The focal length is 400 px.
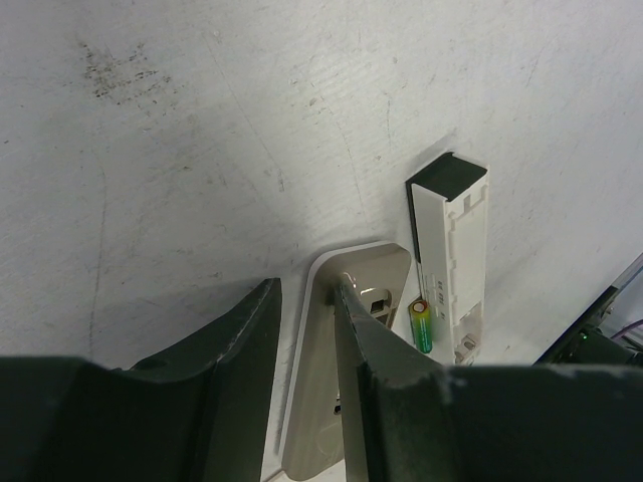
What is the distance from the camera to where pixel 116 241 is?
0.355ft

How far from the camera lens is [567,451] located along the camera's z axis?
0.096ft

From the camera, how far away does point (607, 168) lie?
1.026 ft

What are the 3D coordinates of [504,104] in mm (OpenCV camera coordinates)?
(89, -68, 189)

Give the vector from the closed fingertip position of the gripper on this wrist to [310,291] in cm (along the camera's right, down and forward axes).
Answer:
(0.2, 0.1, 0.8)

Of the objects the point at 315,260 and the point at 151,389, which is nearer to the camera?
the point at 151,389

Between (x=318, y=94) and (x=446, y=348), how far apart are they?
0.174m

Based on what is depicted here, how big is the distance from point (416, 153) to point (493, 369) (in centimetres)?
14.4

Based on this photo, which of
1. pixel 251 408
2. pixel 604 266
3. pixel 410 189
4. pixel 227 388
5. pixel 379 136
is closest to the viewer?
pixel 227 388

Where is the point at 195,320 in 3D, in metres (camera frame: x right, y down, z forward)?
(-0.043, 0.026, 0.137)

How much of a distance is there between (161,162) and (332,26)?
0.210 ft

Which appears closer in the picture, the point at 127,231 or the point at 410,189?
the point at 127,231

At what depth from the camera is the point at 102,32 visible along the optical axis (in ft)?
0.281

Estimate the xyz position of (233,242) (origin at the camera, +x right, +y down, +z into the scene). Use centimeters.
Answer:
(-2.9, -0.1, 13.2)

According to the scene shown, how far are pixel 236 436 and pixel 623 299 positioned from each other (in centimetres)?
70.0

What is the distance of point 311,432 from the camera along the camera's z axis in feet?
0.634

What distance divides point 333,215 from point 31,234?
9.6 cm

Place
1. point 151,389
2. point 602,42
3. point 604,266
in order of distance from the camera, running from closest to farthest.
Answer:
point 151,389, point 602,42, point 604,266

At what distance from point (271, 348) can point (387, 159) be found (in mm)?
86

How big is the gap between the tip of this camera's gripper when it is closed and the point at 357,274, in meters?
0.021

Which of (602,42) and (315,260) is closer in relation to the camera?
(315,260)

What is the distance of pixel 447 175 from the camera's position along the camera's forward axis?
16.7 centimetres

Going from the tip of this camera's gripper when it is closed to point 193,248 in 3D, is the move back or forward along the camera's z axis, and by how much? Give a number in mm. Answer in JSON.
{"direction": "back", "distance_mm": 25}

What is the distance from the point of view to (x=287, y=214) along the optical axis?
0.461 ft

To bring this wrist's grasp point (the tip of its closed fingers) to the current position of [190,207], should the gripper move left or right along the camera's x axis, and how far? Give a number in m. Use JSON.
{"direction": "left", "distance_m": 0.033}

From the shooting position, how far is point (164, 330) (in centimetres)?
13.1

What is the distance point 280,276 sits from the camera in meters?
0.153
